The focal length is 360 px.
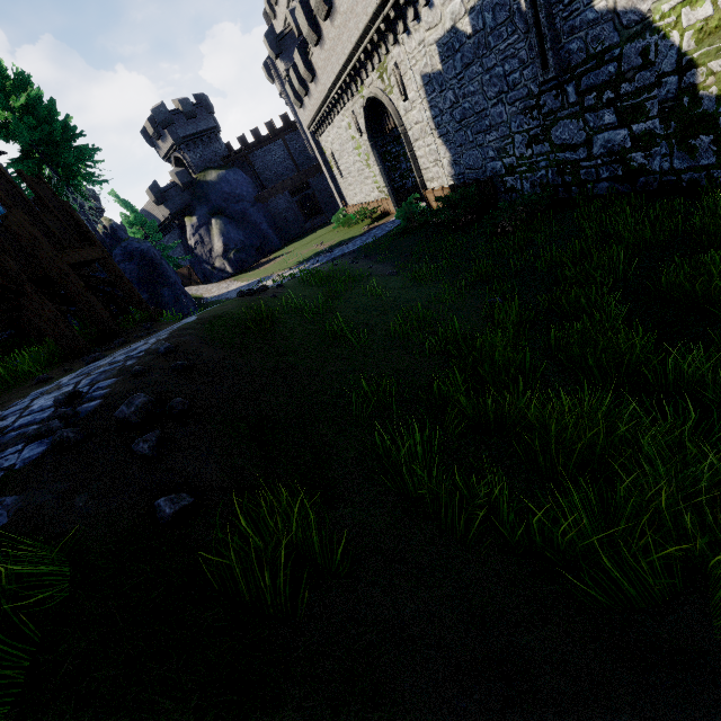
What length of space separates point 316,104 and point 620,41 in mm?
24012

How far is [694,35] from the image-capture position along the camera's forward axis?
7023mm

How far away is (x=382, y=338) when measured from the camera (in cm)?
625

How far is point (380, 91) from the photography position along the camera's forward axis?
18.4 meters

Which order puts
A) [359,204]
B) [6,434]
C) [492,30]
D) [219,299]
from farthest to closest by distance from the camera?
[359,204], [219,299], [492,30], [6,434]

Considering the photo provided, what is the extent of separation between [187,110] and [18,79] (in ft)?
59.0

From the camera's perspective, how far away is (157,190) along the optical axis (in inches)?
1548

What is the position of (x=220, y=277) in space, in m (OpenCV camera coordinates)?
(-15.32, -9.04, 39.38)

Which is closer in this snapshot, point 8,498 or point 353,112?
point 8,498

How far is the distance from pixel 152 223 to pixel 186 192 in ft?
19.2

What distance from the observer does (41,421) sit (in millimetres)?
3406

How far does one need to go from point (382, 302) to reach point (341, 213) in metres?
26.2

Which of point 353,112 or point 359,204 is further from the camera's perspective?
point 359,204

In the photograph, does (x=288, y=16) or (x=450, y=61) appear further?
(x=288, y=16)

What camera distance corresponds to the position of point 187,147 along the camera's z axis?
1560 inches

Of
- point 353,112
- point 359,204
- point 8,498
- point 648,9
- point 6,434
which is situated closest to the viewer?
point 8,498

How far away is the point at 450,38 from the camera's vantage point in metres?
12.6

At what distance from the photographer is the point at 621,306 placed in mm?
5336

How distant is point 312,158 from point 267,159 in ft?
19.6

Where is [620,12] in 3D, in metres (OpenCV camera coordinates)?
(5.68, -7.61, 7.89)

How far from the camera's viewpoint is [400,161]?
23.6 m

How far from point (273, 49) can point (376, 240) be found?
30.1 m

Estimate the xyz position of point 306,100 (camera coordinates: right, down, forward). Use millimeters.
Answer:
(-4207, -20416, 28344)
